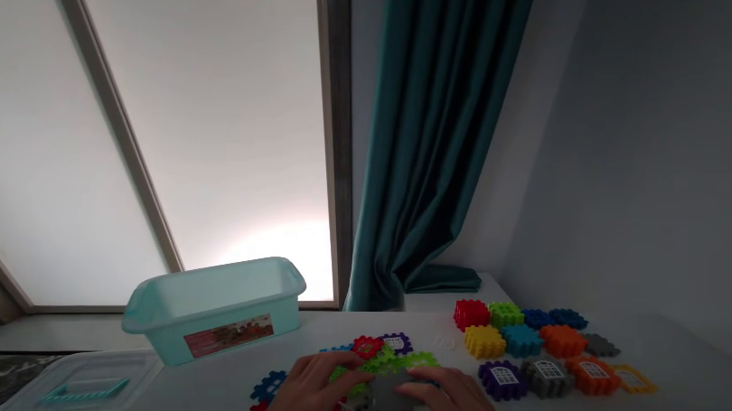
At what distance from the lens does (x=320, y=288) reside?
4.979 ft

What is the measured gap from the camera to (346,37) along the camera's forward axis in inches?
35.33

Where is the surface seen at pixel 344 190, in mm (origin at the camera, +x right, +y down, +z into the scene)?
(-79, -71, 1094)

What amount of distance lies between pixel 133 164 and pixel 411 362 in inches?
50.78

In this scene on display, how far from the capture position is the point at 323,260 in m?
1.398

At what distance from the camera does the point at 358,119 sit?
98.7cm

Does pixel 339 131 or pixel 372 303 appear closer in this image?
pixel 339 131

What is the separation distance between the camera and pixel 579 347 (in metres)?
0.405

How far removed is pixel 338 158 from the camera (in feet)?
3.436

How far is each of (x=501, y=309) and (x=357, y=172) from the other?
2.485ft

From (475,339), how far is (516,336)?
7.4 cm

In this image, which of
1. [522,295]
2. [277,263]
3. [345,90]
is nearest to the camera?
[277,263]

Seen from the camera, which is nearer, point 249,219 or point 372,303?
point 372,303

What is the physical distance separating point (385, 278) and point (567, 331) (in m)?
0.744

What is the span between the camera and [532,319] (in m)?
0.493

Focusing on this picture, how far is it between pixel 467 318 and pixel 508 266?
2.594ft

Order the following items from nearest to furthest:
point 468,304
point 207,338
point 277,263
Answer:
point 207,338 → point 468,304 → point 277,263

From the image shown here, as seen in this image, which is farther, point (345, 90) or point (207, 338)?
point (345, 90)

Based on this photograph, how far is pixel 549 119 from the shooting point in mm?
969

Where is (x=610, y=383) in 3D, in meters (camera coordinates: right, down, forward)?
(0.339, 0.327, 0.337)

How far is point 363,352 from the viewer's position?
16.46 inches

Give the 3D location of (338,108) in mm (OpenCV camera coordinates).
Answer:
(-87, -412, 972)

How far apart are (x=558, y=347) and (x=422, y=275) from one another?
2.374ft
